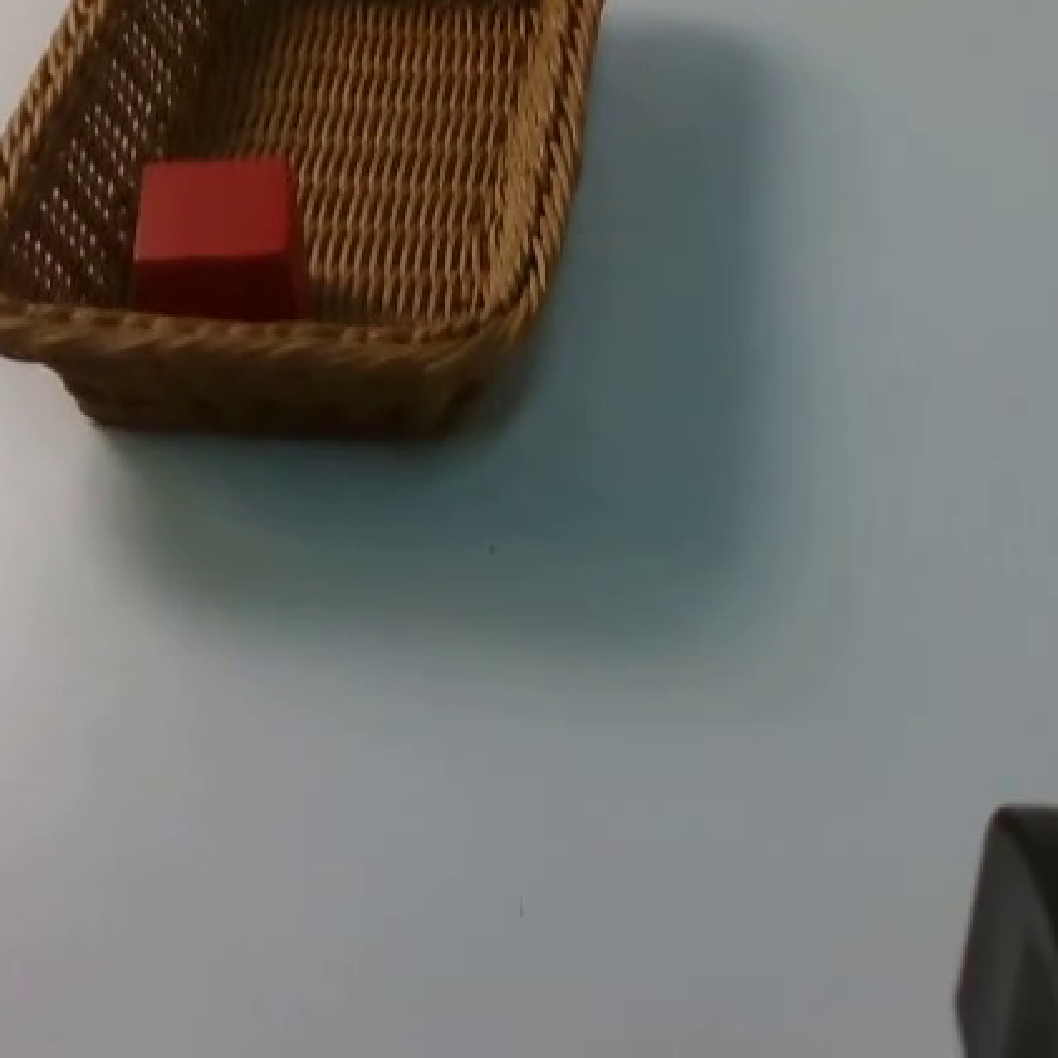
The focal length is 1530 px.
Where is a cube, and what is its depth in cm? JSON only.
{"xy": [217, 222], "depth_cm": 50.5}
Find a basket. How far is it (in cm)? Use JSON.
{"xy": [363, 16], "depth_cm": 66.2}
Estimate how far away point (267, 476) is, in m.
0.512
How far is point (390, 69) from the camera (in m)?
0.638
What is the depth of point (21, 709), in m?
0.459
